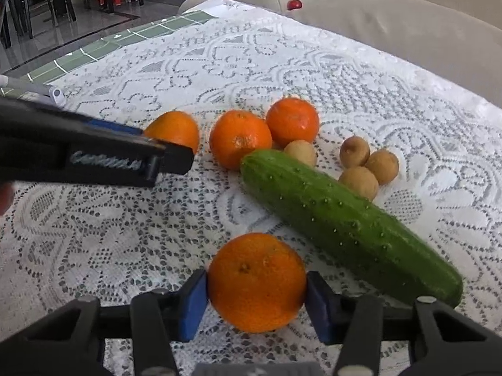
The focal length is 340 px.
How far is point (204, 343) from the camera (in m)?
0.164
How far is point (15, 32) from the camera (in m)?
2.205
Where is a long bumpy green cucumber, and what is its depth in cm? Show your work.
Position in the image: (347, 226)
Edges: (333, 257), (371, 202)
Size in the image = sqrt((371 - 333)**2 + (257 - 202)**2) = 67 px
Physical size ~ 3.8 cm
Distance from the camera = focal length * physical size / size in the image = 340 * 3.8 / 67 = 19.3 cm
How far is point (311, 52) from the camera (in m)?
0.431
